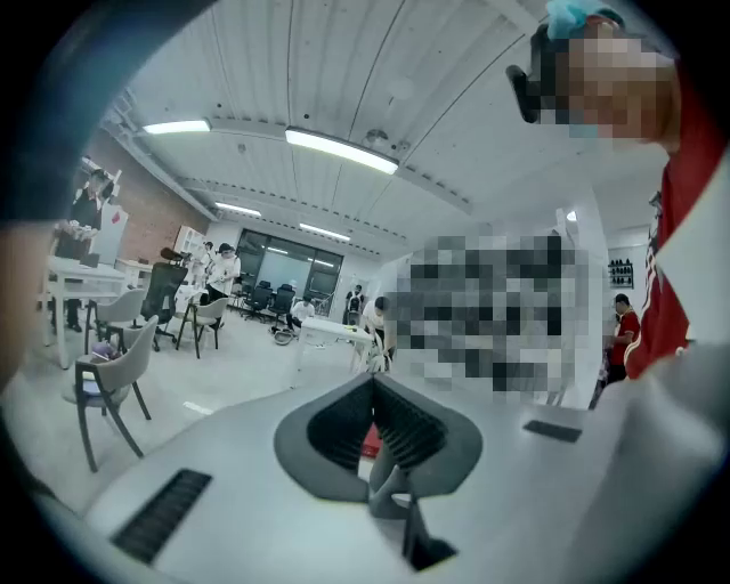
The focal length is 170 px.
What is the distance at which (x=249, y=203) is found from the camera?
3.449m

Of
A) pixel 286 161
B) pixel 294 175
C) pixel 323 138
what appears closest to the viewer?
pixel 323 138

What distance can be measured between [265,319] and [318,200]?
3.428m

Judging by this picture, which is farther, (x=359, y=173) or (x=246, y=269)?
(x=246, y=269)

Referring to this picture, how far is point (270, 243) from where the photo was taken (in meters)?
4.558

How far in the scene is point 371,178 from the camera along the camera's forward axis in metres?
2.273

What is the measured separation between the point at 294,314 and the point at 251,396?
2516 mm

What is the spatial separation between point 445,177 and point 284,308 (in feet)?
14.895

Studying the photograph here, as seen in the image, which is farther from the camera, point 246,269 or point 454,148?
point 246,269

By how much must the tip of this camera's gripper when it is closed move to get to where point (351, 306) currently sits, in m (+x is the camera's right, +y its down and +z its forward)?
(-0.442, 0.389, 4.352)

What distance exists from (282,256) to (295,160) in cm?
307.3

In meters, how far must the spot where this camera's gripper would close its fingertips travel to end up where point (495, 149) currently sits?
2.283

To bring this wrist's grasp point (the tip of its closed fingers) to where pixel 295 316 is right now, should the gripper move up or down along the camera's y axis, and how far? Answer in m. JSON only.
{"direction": "down", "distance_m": 0.567}

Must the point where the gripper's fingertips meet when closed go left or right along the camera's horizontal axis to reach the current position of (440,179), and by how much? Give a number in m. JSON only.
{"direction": "right", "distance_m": 0.946}

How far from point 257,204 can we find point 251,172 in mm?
1211

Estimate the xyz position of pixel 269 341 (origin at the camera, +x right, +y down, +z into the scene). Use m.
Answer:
(-1.870, 0.993, 2.926)

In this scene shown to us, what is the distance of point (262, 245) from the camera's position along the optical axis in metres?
4.550

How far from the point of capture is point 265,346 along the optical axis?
104.30 inches

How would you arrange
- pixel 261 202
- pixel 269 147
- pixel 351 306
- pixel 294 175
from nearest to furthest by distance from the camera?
pixel 269 147 < pixel 294 175 < pixel 261 202 < pixel 351 306

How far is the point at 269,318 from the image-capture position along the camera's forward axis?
4.514 metres

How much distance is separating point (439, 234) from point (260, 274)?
4.837 metres

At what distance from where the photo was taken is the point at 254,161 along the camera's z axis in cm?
210.2

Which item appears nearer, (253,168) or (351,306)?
(253,168)

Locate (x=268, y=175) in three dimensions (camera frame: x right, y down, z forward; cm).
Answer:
(-176.6, -202.7, 246.2)

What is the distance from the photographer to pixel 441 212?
2.649 m

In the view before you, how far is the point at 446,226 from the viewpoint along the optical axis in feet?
9.874

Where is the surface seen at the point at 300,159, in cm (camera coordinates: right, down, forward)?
(-98.1, -188.6, 204.1)
